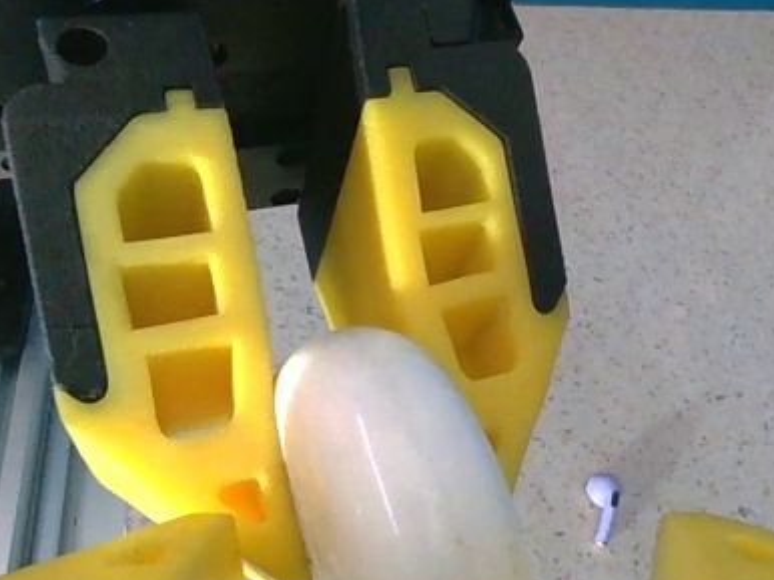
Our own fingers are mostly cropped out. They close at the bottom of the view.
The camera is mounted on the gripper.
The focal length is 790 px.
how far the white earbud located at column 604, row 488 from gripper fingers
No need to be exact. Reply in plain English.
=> The distance separating the white earbud located at column 604, row 488 from the fingertips is 28 cm.
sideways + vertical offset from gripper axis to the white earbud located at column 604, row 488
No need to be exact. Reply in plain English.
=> In the end effector's frame, pointing the fingers straight at the white earbud located at column 604, row 488 calls for a shift of 7 cm to the right and 18 cm down.
